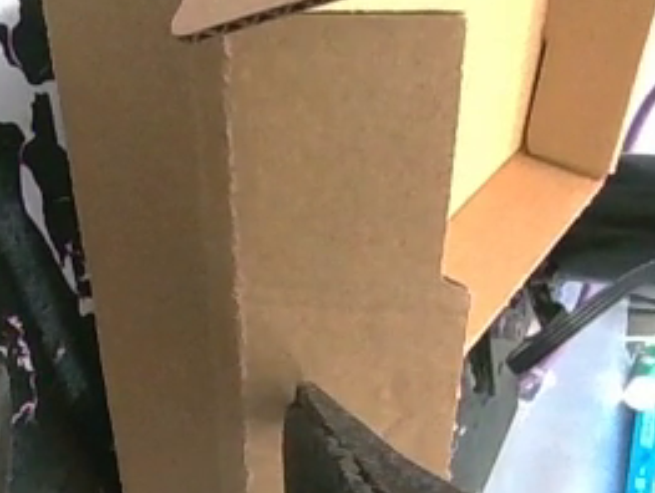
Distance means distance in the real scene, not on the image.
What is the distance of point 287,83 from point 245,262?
27mm

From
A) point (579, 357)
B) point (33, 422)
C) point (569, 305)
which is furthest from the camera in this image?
point (579, 357)

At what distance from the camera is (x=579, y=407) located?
2.180 ft

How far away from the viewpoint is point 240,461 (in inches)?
6.24

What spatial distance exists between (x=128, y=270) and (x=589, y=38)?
0.616 feet

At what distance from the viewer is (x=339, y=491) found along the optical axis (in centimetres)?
10.5

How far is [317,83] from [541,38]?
192 mm

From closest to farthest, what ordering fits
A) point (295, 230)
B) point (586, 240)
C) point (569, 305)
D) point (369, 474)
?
point (369, 474) → point (295, 230) → point (586, 240) → point (569, 305)

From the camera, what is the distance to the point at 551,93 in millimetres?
311

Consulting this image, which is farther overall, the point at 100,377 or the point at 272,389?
the point at 100,377

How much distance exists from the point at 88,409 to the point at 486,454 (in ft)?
1.028

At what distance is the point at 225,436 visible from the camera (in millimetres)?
158

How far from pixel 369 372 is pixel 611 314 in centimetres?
62.0

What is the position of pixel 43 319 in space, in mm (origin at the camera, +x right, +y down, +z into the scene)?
(-52, 13, 173)

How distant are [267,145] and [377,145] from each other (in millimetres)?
15

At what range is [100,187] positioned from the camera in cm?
14.8

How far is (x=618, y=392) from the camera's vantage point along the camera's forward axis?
81.1cm

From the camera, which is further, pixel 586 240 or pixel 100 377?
pixel 586 240

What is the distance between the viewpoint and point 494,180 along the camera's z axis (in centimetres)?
31.0

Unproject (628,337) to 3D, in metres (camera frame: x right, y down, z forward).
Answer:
(0.234, 0.073, 0.822)

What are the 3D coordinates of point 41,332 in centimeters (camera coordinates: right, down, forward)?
(-5.2, 1.6, 17.2)

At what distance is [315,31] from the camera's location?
12.4 cm
